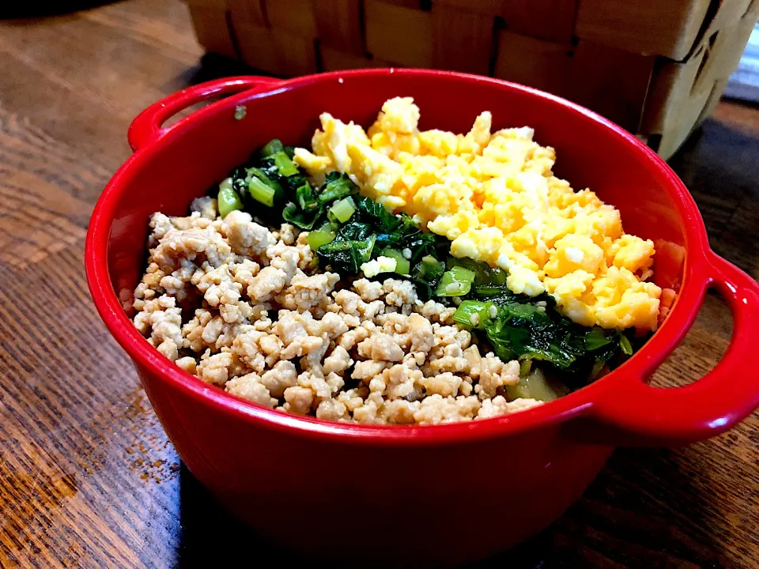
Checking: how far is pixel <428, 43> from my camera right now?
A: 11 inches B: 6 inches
A
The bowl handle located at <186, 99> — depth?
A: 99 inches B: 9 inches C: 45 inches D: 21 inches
B
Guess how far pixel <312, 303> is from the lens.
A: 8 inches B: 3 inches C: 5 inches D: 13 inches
A
